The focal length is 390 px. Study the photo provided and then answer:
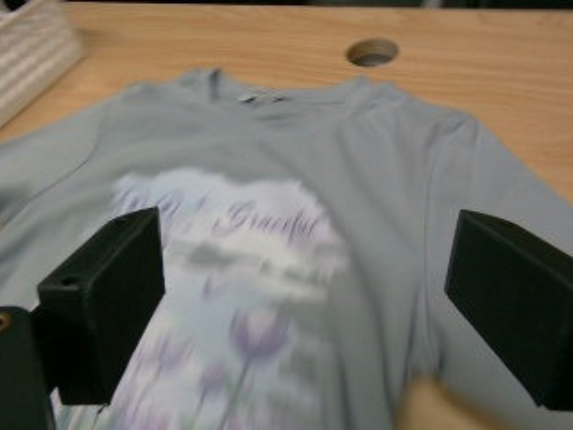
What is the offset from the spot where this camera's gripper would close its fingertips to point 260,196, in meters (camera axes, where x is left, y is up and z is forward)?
(0.022, 0.022, 0.170)

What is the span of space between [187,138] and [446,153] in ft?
0.698

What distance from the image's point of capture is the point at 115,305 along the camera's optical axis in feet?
0.241

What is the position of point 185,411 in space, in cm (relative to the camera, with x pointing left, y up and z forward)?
(5.4, -10.5, 20.4)

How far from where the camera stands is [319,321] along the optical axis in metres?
0.217

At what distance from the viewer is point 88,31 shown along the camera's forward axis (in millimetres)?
521

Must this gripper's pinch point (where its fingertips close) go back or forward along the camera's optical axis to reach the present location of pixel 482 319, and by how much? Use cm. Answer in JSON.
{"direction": "back", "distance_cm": 2.2}

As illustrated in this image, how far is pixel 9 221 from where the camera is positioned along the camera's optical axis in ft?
1.042

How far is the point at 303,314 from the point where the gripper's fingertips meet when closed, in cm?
12.0

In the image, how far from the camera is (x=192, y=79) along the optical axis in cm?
40.0

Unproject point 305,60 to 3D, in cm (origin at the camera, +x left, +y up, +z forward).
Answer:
(-1.8, 15.4, 38.7)

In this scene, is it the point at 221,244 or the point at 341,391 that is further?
the point at 221,244

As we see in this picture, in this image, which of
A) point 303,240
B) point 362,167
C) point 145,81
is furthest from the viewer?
point 145,81

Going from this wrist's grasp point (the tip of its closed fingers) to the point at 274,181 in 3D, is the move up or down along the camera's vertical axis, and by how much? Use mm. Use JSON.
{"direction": "up", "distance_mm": 33}

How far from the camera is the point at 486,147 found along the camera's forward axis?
0.925 ft

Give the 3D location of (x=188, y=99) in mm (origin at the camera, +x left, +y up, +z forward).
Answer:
(97, 115, 380)

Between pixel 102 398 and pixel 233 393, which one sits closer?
pixel 102 398

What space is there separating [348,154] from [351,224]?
2.61 inches

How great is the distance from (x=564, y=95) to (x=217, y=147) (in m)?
0.270

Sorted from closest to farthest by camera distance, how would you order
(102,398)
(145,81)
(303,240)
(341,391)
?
1. (102,398)
2. (341,391)
3. (303,240)
4. (145,81)

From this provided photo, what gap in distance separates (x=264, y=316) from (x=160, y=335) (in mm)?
65

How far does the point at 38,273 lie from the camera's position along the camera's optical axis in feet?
0.906

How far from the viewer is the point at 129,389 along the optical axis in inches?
8.48

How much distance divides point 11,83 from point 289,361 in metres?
0.420

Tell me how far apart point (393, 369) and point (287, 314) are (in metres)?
0.063

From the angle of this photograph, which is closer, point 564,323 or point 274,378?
point 564,323

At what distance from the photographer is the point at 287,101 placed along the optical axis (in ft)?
1.155
